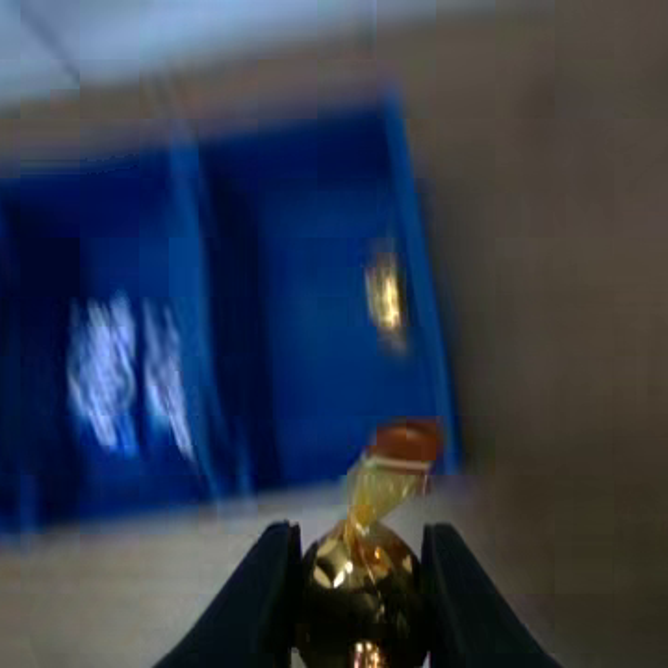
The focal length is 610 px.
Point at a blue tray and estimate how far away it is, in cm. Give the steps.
Pixel: (231, 231)
Opposite edges: (73, 168), (123, 513)
Span in pixels = sqrt((123 - 73)^2 + (513 - 168)^2) = 349 px
Actual span ≈ 16.2 cm
Distance from the camera = focal length * actual span / span in pixels = 610 * 16.2 / 349 = 28.3 cm
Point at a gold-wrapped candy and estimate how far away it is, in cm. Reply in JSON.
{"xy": [362, 628], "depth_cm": 8.1}
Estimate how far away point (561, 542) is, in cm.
28.1
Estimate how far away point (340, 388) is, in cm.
30.9
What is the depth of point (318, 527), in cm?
29.4
